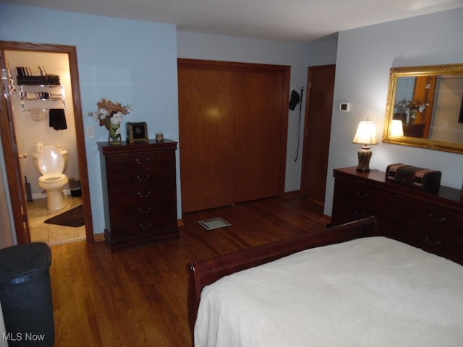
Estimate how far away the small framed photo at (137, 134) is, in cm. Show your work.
Endpoints: (126, 132), (147, 132)
Physical size ~ 22.7 cm
Size in pixels = 147 - 126 = 21 px
Focal length ~ 310 px
Distance from the camera = focal length * physical size / size in pixels = 310 * 22.7 / 21 = 335.1 cm
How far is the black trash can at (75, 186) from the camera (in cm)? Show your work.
Endpoints: (73, 177), (75, 196)
Physical size ~ 30.8 cm
Size in pixels = sqrt((75 - 73)**2 + (196 - 177)**2) = 19 px
Distance from the camera = focal length * physical size / size in pixels = 310 * 30.8 / 19 = 502.5 cm
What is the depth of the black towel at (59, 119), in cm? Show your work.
Endpoints: (58, 108), (58, 130)
Physical size ~ 32.7 cm
Size in pixels = 130 - 108 = 22 px
Distance from the camera = focal length * physical size / size in pixels = 310 * 32.7 / 22 = 460.8 cm
